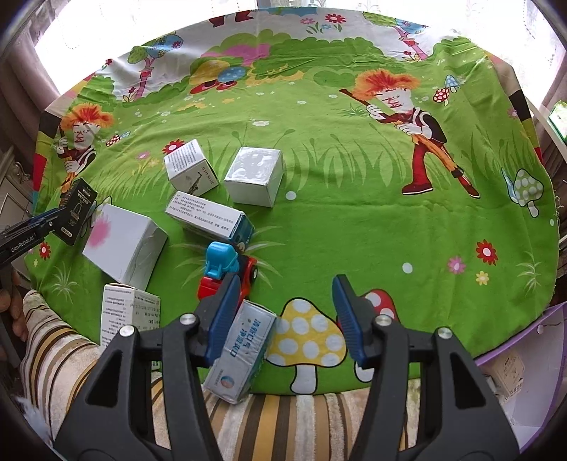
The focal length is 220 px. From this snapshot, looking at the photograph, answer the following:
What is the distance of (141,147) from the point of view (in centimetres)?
27.9

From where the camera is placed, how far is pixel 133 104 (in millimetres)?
335

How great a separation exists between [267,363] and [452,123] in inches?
14.17

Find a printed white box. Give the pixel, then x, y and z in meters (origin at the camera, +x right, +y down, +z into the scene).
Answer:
(129, 315), at (-0.117, 0.071, 0.119)

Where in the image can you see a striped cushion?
[283, 418]

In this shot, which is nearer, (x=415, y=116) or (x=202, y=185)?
(x=202, y=185)

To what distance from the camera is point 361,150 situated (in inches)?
8.95

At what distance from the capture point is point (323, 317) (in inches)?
5.91

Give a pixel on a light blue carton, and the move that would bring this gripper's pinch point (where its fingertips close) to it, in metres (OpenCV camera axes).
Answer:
(242,349), offset (-0.028, 0.043, -0.014)

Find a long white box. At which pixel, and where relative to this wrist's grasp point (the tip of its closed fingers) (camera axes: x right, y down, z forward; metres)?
(209, 216), offset (-0.061, -0.040, 0.032)

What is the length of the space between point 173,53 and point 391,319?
57.1 cm

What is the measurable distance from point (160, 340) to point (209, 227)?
0.100 m

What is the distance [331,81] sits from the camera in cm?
30.3

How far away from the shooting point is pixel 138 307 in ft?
0.426

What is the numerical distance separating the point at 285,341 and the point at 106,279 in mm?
203

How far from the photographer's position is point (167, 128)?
0.292 m

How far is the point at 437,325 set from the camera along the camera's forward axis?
0.431 ft

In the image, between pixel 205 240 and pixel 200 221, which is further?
pixel 205 240

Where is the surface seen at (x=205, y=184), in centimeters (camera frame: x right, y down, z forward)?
(-8.2, -3.5, 20.7)

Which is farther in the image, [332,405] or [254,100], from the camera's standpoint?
[254,100]

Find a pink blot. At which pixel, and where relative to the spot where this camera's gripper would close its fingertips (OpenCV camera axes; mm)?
(99, 232), offset (-196, -24, 35)

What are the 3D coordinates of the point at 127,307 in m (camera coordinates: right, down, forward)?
(-0.120, 0.066, 0.122)
